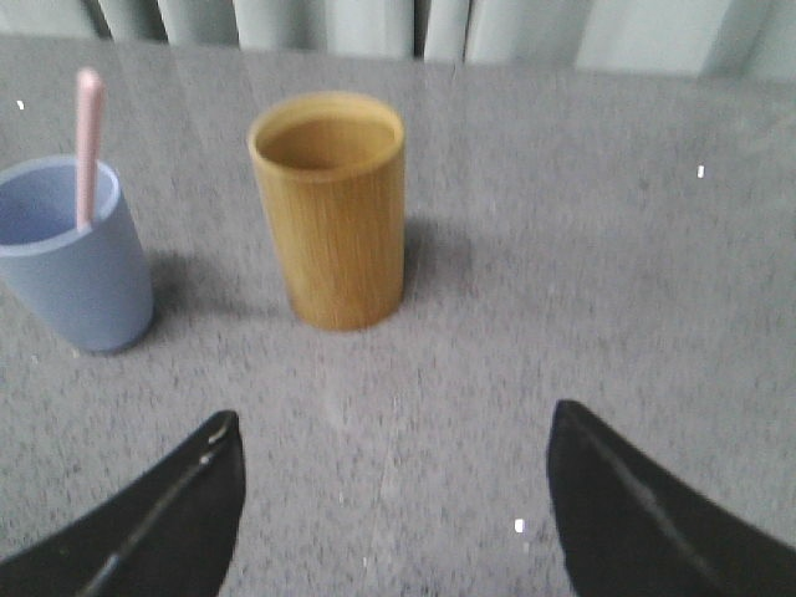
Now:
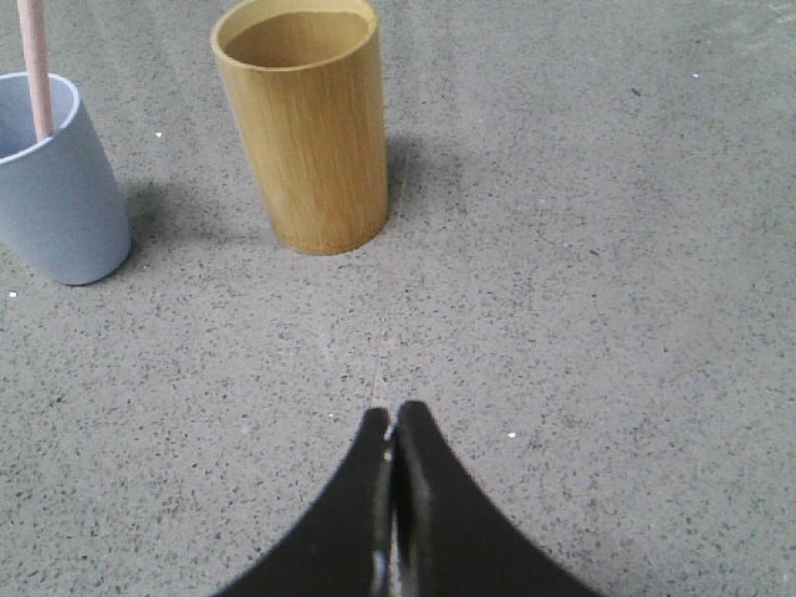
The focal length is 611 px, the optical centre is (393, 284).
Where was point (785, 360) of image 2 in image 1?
[787, 459]
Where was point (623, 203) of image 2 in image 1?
[630, 294]
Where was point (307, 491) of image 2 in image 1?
[316, 575]
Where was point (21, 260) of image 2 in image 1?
[46, 325]
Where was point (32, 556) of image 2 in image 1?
out of view
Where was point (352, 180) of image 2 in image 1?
[371, 265]
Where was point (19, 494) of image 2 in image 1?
hidden
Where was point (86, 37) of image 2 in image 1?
[121, 108]
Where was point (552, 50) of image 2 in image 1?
[563, 140]
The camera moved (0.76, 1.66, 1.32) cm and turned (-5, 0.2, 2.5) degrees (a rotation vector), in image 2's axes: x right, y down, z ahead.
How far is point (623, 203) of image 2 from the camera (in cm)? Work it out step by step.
In image 1: (630, 294)
Lens distortion: small
Corrected for the turn = (630, 294) rotated by (5, -0.2, -2.5) degrees = (627, 230)
Parallax in y = 230 - 203 = 27 px
Pixels from centre = 230 - 284 = -54 px
Depth = (focal length * move down - pixels from centre * move ahead) / parallax = (611 * 1.66 - (-54) * 1.32) / 27 = (1014.26 - (-71.28)) / 27 = 1085.54 / 27 = 40.2 cm
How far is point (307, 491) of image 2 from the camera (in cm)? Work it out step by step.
In image 1: (316, 575)
Lens distortion: small
Corrected for the turn = (316, 575) rotated by (5, -0.2, -2.5) degrees = (328, 515)
Parallax in y = 515 - 491 = 24 px
Pixels from centre = 515 - 284 = 231 px
Depth = (focal length * move down - pixels from centre * move ahead) / parallax = (611 * 1.66 - 231 * 1.32) / 24 = (1014.26 - 304.92) / 24 = 709.34 / 24 = 29.6 cm
